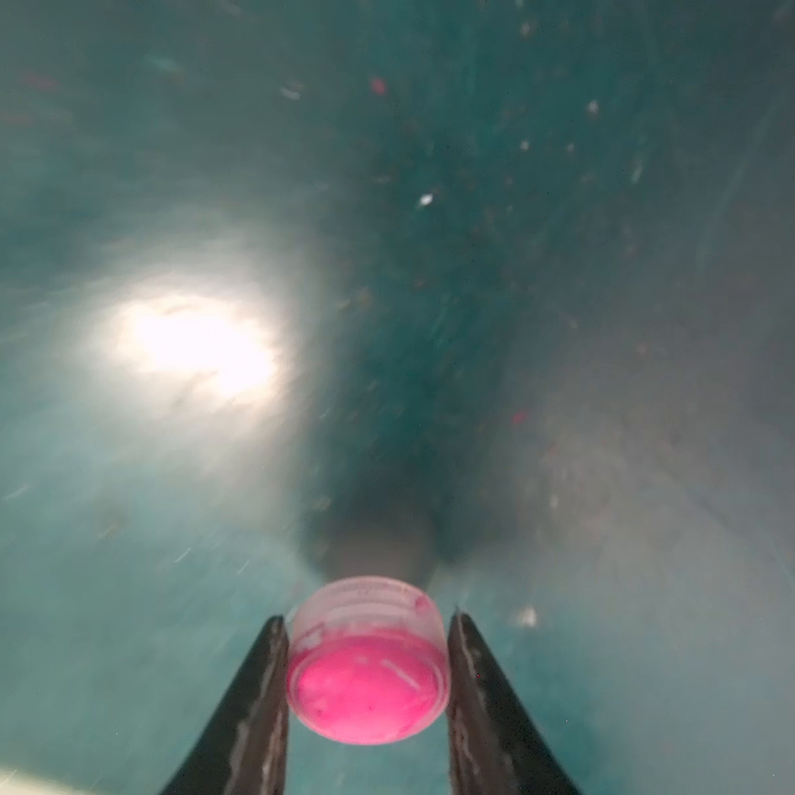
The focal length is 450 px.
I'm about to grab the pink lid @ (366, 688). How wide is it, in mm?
Approx. 30 mm.

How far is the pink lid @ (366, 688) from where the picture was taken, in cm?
Approx. 8.3 cm.

